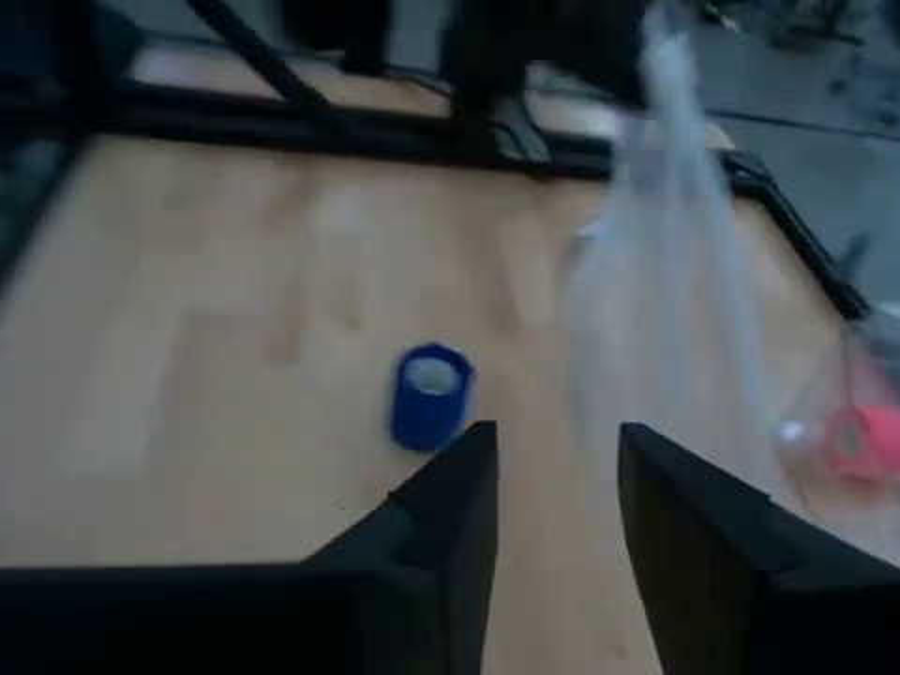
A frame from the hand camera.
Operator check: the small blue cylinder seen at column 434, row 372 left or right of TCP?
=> left
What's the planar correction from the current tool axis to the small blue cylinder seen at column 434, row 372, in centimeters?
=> 5.5 centimeters to the left and 10.3 centimeters down
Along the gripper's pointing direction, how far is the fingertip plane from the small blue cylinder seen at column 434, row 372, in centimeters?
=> 26.8 centimeters
